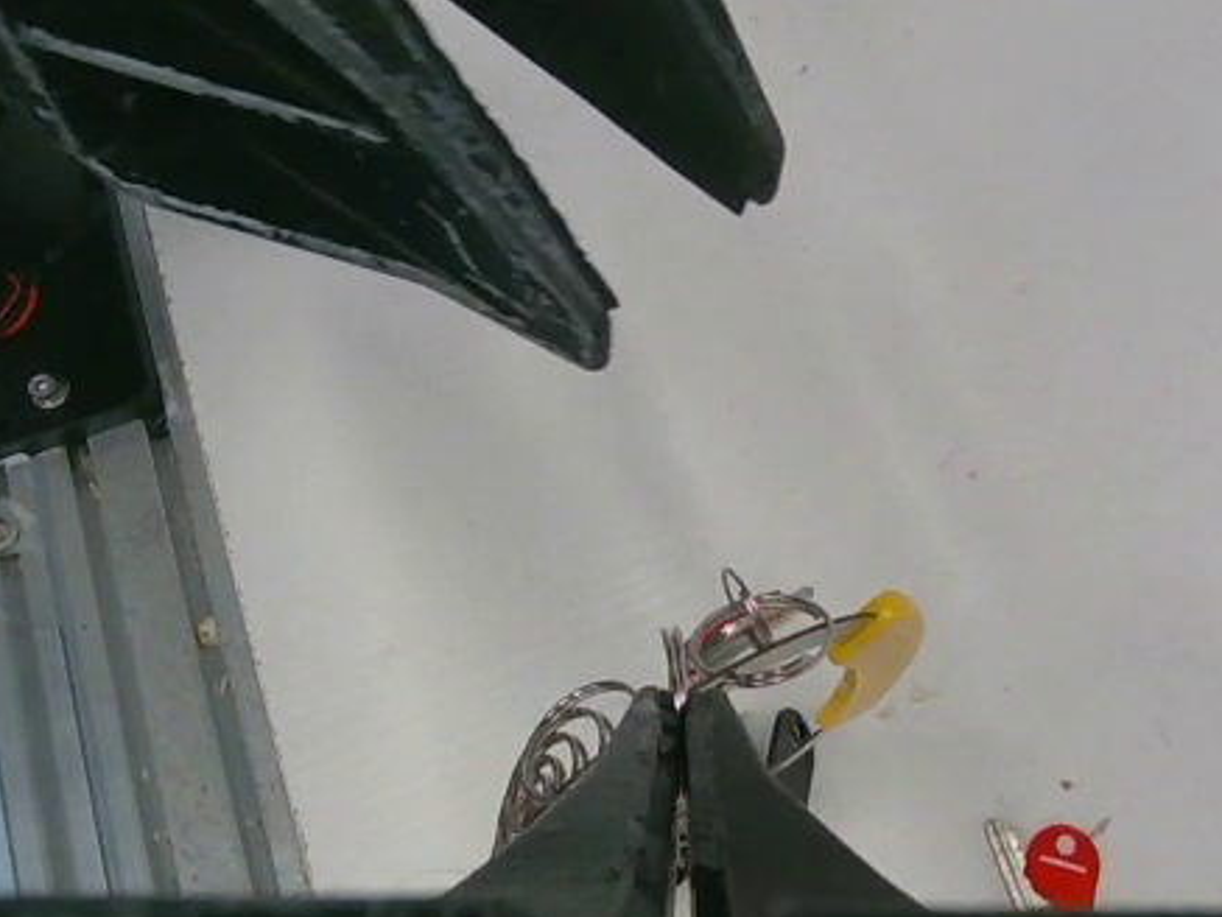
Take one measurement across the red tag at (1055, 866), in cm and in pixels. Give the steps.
Actual size: about 2.2 cm
Opposite edges: (1027, 866), (1100, 866)
Apparent size = 1100 - 1027 = 73 px
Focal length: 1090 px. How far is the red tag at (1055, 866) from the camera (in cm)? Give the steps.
Distance = focal length * actual size / apparent size = 1090 * 2.2 / 73 = 32.8 cm
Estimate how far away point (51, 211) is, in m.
0.40
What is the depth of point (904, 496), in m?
0.38
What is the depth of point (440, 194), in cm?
13.3
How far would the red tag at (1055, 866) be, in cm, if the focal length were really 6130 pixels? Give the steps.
Distance = focal length * actual size / apparent size = 6130 * 2.2 / 73 = 184.7 cm
